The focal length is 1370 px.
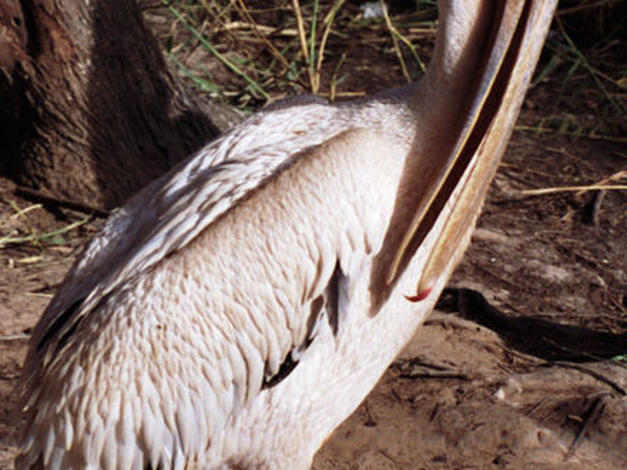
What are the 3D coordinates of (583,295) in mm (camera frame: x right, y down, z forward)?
(838, 188, 4217)

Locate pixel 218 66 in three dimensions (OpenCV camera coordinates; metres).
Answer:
(-0.36, -0.64, 5.19)

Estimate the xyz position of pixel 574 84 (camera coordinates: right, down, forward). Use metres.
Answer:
(1.06, -0.61, 5.47)

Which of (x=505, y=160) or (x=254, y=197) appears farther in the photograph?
(x=505, y=160)

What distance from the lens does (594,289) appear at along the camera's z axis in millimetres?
4250

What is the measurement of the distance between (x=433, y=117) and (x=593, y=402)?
48.6 inches

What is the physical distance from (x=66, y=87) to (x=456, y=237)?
1933mm

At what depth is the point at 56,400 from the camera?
8.29 feet

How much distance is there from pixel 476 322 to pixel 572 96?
173 cm

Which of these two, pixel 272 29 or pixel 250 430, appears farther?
pixel 272 29

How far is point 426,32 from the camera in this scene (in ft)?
18.4

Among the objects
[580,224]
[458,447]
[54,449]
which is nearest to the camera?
[54,449]

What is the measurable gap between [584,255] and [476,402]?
3.39 ft

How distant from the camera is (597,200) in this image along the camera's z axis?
4.68 meters

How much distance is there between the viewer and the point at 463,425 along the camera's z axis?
351 cm

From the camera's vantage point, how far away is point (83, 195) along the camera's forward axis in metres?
4.32

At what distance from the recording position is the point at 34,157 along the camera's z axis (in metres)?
4.33

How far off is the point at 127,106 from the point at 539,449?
1713 mm

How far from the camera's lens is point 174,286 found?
8.29ft

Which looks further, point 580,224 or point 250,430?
point 580,224

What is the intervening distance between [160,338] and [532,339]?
1673 mm

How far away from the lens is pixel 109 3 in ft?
13.8

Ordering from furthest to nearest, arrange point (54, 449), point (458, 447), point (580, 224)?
1. point (580, 224)
2. point (458, 447)
3. point (54, 449)
